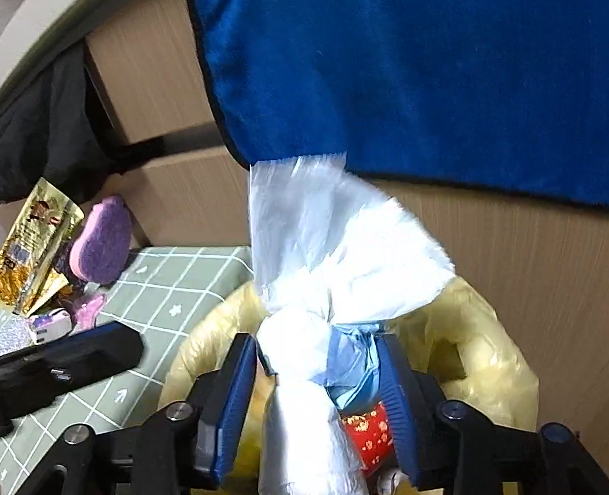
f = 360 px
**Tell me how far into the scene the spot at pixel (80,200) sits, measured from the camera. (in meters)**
0.418

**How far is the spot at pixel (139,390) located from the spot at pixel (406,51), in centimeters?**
31.2

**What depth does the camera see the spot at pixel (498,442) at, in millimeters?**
65

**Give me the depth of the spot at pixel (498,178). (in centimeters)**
21.1

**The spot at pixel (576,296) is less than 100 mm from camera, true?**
no

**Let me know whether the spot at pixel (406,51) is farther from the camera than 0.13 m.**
yes

